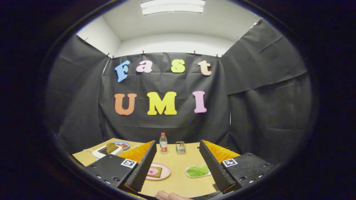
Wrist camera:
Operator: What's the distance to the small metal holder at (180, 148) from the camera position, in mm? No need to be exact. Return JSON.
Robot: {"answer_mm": 668}
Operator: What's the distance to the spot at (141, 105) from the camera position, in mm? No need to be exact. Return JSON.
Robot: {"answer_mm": 1028}
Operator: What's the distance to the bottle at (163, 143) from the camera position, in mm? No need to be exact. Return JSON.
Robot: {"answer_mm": 628}
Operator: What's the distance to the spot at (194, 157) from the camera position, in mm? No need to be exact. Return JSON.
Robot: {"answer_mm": 576}
